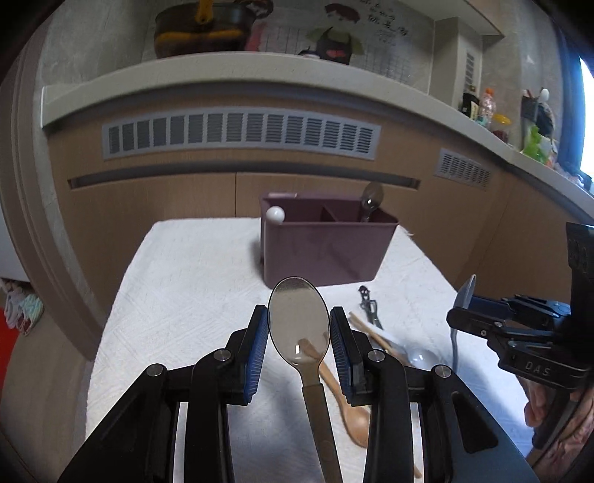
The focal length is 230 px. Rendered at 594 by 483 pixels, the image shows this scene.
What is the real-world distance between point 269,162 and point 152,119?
0.259 metres

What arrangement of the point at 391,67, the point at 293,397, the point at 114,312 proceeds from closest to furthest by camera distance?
the point at 293,397 → the point at 114,312 → the point at 391,67

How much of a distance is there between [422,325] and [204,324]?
0.950ft

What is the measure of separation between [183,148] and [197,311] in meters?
0.308

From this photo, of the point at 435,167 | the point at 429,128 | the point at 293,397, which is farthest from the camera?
the point at 435,167

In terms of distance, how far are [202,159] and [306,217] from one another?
0.242 m

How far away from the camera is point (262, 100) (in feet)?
1.149

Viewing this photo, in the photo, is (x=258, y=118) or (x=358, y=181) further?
(x=358, y=181)

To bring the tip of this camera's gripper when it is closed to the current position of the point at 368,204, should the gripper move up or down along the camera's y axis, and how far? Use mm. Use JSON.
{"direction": "up", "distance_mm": 109}

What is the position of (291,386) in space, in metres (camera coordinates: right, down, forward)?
(-0.006, 0.134, 0.200)

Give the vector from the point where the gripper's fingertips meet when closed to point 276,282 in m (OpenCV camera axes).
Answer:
(-0.028, 0.007, 0.174)

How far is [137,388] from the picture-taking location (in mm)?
51

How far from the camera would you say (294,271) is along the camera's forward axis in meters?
0.297

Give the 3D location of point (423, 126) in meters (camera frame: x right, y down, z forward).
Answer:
(0.295, -0.295, 0.420)

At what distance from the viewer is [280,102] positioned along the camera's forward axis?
358mm

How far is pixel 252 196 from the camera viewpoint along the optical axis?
46.0 cm

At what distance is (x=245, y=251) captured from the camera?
1.226ft

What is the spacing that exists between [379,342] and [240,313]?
17.2 centimetres

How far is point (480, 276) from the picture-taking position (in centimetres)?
68.1

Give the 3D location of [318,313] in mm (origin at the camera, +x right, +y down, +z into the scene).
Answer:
(11, 34, 121)

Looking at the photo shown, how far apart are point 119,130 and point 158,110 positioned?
0.099 metres

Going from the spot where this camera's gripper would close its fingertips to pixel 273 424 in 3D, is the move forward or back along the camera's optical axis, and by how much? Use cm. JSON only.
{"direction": "forward", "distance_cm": 3.3}

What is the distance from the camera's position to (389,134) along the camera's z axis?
0.425 m

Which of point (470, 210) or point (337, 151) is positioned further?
point (470, 210)

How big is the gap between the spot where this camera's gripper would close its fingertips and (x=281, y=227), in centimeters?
13.8

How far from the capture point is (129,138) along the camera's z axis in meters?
0.322

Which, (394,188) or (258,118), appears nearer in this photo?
(258,118)
